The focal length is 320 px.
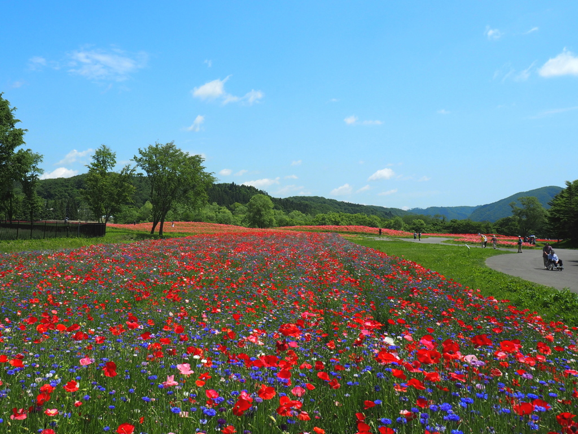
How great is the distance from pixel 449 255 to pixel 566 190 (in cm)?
4740

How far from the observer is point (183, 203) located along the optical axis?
4188cm

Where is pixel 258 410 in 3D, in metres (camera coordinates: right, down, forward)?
(-0.23, 1.50, 2.51)

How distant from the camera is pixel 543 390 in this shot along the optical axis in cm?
291

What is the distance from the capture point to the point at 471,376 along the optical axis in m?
3.01

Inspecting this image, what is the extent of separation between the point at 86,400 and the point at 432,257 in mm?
24106

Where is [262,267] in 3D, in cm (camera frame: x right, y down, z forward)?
(-103, 191, 1239)

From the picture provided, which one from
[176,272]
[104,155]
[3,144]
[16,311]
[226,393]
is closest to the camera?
[226,393]

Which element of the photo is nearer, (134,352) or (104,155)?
(134,352)

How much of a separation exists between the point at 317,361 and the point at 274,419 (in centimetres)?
132

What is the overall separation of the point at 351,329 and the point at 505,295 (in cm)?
899

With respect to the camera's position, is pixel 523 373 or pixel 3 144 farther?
pixel 3 144

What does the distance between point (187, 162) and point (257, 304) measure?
37.2 meters

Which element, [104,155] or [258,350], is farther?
[104,155]

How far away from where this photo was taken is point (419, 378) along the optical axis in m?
3.11

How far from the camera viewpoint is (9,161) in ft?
112

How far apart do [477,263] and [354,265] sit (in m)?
11.6

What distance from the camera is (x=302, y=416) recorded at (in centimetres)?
218

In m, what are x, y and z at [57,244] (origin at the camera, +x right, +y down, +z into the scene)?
(-17.54, 2.12, 24.48)

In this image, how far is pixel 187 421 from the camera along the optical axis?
8.05 feet

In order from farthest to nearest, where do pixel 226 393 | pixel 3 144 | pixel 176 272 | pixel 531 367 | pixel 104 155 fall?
pixel 104 155, pixel 3 144, pixel 176 272, pixel 531 367, pixel 226 393

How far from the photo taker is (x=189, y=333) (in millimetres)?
4703

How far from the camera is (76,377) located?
2.98 meters
